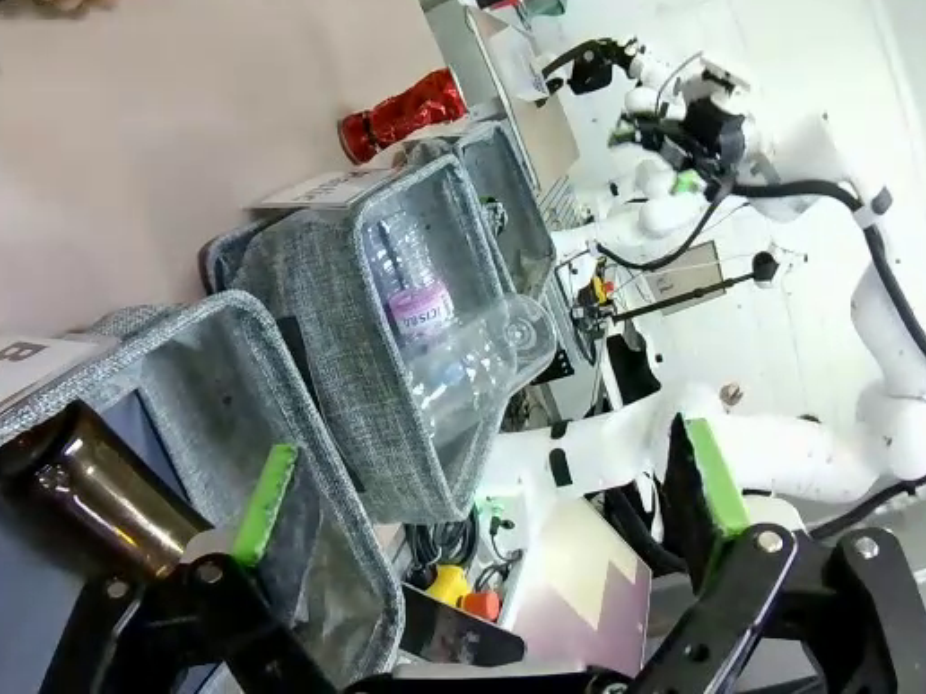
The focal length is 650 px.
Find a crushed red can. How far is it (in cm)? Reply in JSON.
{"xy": [435, 101], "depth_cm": 60.5}
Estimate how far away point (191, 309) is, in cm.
27.4
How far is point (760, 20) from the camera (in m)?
2.253
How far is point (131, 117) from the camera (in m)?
0.388
